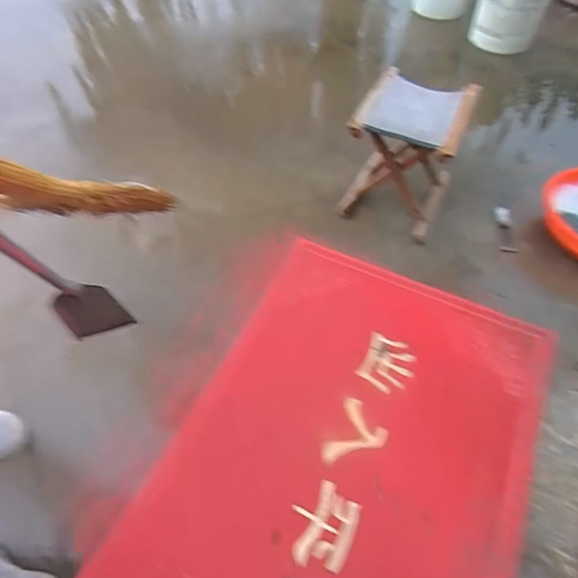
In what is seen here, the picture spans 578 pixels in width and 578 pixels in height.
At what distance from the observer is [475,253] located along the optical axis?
1.20m

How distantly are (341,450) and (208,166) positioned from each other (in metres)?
1.07

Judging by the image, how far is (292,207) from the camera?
134.1cm

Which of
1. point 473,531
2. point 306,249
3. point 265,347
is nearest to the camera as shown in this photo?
point 473,531

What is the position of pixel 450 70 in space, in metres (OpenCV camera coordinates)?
(0.664, -0.902, 1.718)

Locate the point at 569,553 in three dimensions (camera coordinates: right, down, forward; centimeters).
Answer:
(53.0, 50.0, 78.7)

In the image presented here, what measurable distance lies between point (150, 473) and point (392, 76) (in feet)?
3.88

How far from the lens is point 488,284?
1135 millimetres

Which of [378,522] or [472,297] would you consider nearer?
[378,522]

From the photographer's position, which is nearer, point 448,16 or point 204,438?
point 204,438

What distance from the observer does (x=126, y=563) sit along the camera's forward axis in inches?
31.30

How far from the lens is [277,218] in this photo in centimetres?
133.4

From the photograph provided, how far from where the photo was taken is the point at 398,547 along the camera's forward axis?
0.81 metres

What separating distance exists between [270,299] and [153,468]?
1.622 feet

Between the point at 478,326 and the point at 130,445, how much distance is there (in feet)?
2.91

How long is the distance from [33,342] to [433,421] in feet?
3.31

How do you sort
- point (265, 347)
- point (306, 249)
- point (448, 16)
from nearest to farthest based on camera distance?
point (265, 347)
point (306, 249)
point (448, 16)

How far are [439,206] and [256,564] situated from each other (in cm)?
106.8

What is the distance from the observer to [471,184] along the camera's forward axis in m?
1.38

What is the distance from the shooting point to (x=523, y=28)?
1.76 meters

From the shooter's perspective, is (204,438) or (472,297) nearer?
(204,438)

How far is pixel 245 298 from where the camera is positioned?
1.14 m

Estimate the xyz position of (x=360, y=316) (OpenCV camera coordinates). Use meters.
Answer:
(0.188, 0.073, 1.101)
